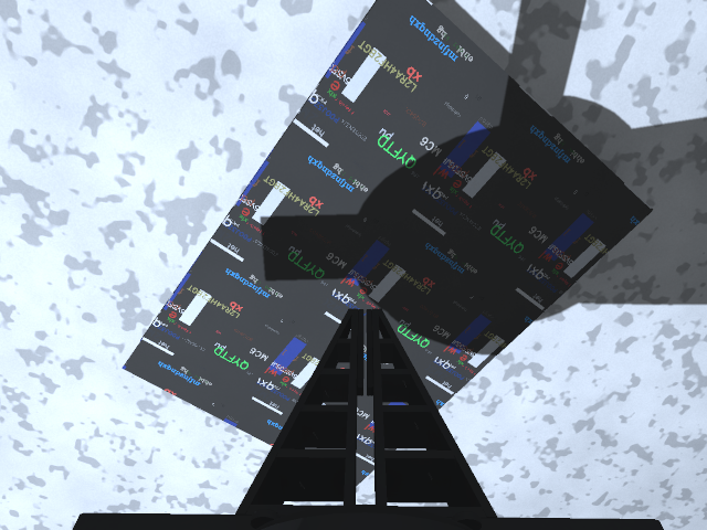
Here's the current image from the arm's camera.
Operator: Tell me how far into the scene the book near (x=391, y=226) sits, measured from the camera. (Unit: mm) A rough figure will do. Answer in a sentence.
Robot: It's roughly 189 mm from the lens.
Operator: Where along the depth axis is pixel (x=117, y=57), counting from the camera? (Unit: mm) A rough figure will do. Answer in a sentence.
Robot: Pixel (x=117, y=57) sits about 181 mm away.
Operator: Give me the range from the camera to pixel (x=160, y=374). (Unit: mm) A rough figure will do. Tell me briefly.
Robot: About 217 mm from the camera.
